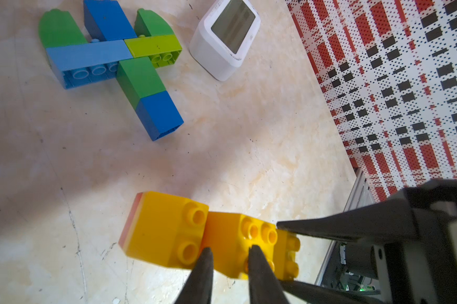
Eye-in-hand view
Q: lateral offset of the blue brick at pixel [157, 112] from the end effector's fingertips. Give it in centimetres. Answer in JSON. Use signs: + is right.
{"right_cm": -7.7}

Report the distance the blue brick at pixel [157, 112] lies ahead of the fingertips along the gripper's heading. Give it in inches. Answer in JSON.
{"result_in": 5.0}

